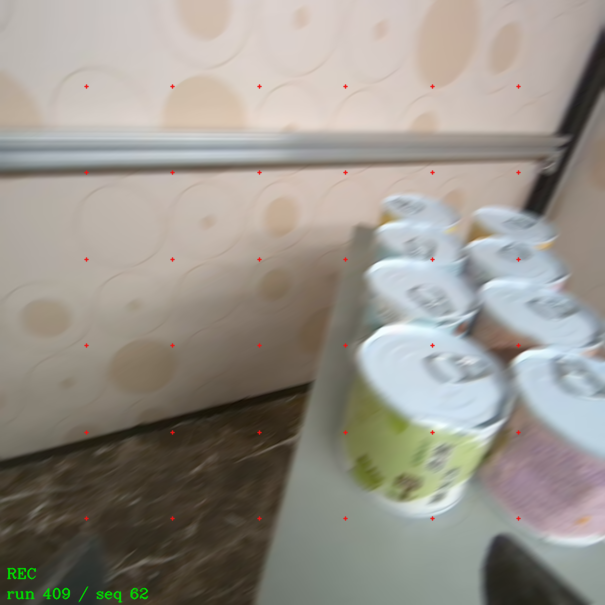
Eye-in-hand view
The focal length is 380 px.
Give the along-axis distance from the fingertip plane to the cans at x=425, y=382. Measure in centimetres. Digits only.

9.5

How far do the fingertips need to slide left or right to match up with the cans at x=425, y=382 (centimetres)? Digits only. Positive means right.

6.6

